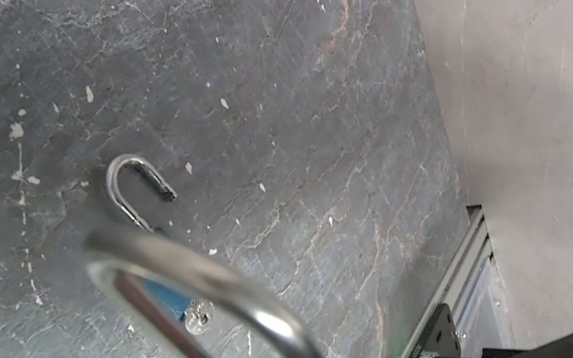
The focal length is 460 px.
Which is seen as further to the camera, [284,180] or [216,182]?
[284,180]

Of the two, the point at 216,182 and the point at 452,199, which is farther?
the point at 452,199

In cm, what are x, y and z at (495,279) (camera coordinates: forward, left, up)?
(66.7, -32.2, -14.3)

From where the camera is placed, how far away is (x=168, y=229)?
26.0cm

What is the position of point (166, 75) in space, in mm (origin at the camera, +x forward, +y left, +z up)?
(275, 64, 53)

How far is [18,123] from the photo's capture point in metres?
0.21

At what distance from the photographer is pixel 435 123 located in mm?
576

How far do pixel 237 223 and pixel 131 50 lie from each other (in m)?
0.11

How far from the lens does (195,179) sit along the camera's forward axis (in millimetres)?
277

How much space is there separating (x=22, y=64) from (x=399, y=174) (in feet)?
1.15

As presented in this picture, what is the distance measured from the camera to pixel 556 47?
547mm

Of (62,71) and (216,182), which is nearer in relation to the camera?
(62,71)

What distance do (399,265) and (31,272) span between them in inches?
13.06

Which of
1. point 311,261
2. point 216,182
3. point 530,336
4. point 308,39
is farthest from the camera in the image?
point 530,336

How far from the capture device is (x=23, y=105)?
0.22 metres

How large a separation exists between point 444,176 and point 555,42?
206mm

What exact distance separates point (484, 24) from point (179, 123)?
475 millimetres

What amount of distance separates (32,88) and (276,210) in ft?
0.52

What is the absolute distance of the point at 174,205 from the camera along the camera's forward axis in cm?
26.5

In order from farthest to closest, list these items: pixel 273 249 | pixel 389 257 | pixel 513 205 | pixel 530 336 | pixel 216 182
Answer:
1. pixel 530 336
2. pixel 513 205
3. pixel 389 257
4. pixel 273 249
5. pixel 216 182

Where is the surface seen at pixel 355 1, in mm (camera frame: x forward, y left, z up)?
(458, -71, 161)

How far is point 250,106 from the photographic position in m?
0.32

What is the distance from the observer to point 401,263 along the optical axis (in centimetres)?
45.6
